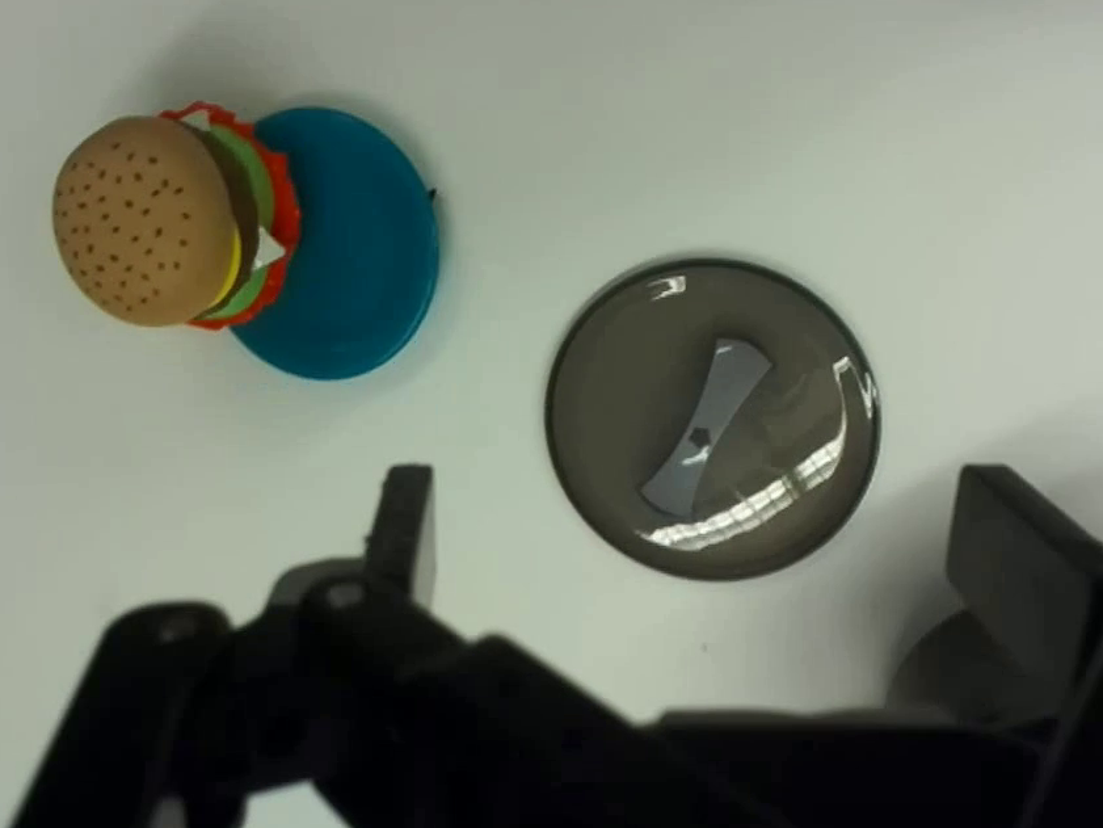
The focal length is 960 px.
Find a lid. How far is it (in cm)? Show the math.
Position in the image: (711, 394)
Endpoints: (547, 419), (879, 419)
Span in pixels = 879 − 547 = 332 px
Actual span ≈ 11.3 cm
Distance from the camera = focal length × actual span / span in pixels = 960 × 11.3 / 332 = 32.7 cm
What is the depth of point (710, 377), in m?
0.331
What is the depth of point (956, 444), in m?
0.319
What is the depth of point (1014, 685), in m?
0.268
